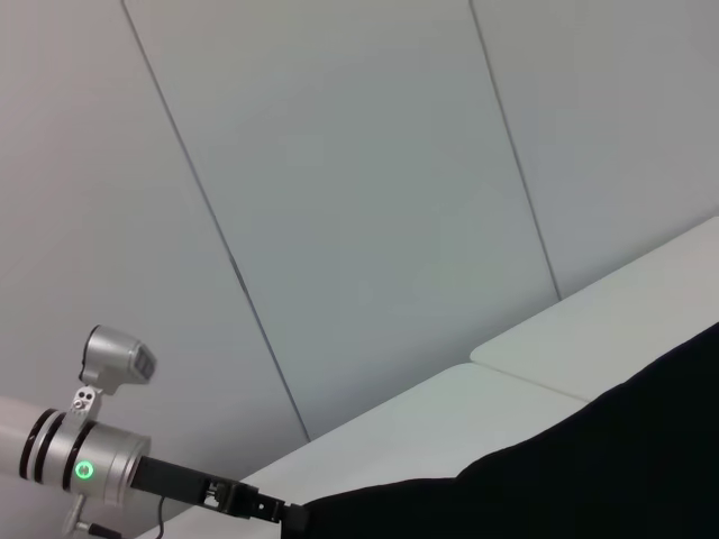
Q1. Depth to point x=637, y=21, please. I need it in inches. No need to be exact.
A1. Maybe 36 in.

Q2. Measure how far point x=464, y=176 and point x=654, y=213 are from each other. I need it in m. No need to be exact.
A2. My estimate is 0.30 m.

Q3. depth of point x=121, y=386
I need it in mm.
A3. Estimated at 759 mm.

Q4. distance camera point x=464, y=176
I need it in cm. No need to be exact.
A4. Maybe 86 cm.

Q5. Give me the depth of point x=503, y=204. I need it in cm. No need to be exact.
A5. The depth is 88 cm.

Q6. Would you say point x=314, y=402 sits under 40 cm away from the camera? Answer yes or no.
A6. no

